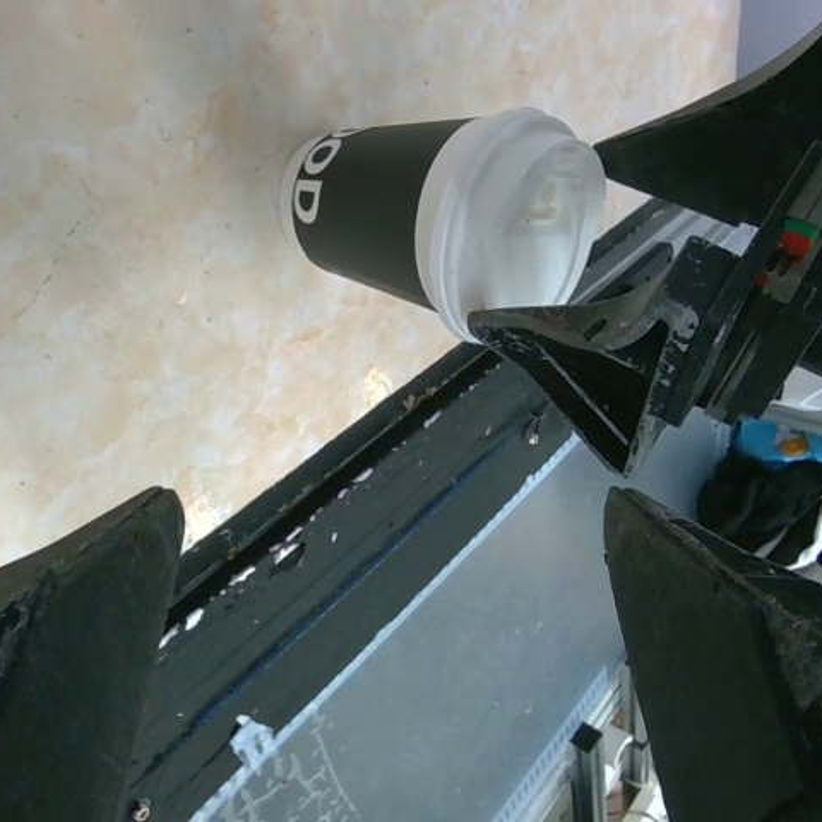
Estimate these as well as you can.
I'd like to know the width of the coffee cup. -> It's about 8.2 centimetres across.
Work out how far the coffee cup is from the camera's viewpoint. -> It's 28.4 centimetres away.
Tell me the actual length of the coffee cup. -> About 13.2 centimetres, I think.
